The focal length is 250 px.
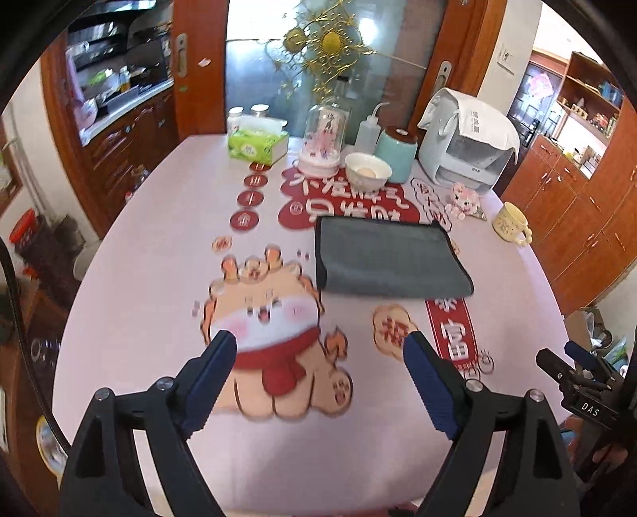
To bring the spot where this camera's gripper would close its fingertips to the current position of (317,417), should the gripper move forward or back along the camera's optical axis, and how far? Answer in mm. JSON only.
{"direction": "forward", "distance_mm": 135}

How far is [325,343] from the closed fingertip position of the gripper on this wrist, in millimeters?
208

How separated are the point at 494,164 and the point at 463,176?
0.12 metres

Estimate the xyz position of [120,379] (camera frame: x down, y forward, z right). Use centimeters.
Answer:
(15.6, 23.6, -27.8)

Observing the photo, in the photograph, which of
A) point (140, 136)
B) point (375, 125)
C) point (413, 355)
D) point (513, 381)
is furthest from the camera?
point (140, 136)

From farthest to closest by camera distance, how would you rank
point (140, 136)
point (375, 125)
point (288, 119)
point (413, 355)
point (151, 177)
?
point (140, 136)
point (288, 119)
point (375, 125)
point (151, 177)
point (413, 355)

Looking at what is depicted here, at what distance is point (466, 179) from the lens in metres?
0.61

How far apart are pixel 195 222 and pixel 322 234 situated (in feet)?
0.80

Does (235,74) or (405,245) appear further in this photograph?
(235,74)

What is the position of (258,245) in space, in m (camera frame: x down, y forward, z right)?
(-0.042, 0.410, -0.100)

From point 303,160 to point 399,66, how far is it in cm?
44.4

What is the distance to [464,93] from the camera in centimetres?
51.2

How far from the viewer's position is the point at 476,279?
1.453 feet

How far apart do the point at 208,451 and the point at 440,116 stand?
870 millimetres

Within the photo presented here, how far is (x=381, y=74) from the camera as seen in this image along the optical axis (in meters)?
0.54

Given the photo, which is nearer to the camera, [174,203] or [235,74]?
[174,203]

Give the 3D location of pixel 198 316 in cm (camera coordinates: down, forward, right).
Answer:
(6.8, 31.9, -17.1)

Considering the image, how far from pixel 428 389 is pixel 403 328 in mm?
289

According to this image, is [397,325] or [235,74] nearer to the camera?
[397,325]

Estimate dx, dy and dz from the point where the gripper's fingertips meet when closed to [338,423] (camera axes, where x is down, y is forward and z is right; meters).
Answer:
(0.158, 0.133, 0.027)

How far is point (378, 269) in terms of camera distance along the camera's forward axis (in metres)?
0.39

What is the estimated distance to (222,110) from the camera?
601 mm

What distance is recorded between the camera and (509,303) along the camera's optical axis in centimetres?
41.8

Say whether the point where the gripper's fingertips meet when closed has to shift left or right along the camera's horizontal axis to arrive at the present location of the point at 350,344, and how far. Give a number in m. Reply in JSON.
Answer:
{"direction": "right", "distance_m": 0.048}

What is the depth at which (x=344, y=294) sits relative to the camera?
14.84 inches

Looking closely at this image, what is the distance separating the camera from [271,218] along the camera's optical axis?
45.4 cm

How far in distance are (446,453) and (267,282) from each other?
0.38 meters
